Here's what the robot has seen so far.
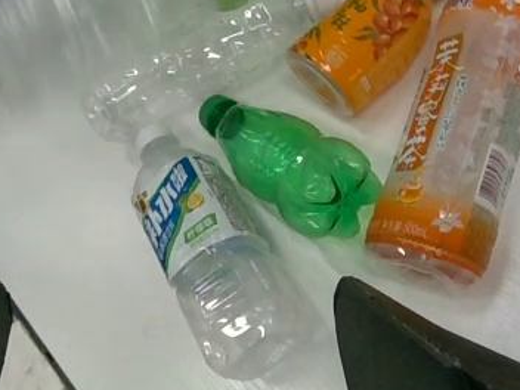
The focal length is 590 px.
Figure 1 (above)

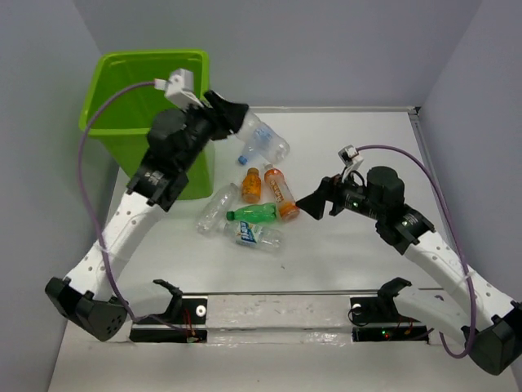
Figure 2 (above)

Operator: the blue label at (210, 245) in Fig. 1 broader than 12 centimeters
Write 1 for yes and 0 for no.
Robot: 0
